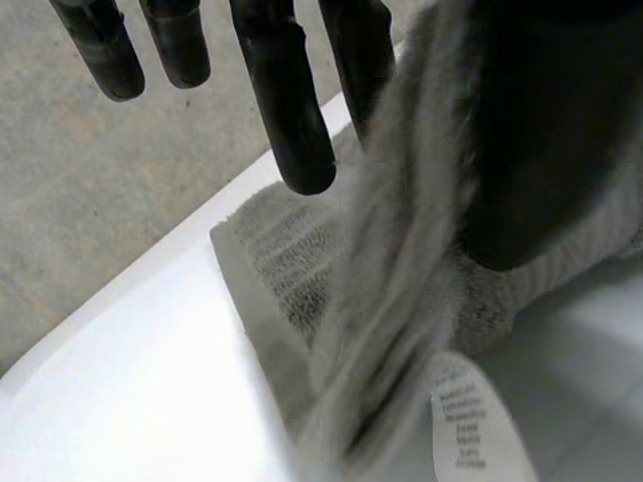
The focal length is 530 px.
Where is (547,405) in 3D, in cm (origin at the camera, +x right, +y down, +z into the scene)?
(5.8, 4.2, 13.2)

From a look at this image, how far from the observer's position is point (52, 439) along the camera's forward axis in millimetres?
330

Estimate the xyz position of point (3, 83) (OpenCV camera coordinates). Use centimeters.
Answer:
(-31.7, -15.8, 52.9)

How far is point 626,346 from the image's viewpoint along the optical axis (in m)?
0.130

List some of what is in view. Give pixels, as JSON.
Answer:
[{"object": "white label", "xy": [475, 433]}]

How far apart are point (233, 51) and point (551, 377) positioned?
540 millimetres

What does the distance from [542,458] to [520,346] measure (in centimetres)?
3.7

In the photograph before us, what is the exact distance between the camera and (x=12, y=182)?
551 mm

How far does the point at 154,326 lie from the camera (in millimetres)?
371

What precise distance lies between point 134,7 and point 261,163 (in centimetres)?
20.8

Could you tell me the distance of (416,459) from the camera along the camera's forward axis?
146 mm

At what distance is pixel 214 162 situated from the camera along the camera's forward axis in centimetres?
61.1

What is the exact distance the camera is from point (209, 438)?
21.9 cm

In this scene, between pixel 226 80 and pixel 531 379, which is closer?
pixel 531 379

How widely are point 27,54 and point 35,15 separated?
0.127 ft

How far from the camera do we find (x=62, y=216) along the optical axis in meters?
0.573

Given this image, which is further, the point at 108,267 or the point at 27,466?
the point at 108,267

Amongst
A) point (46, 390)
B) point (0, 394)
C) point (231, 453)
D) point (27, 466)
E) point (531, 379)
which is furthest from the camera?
point (0, 394)
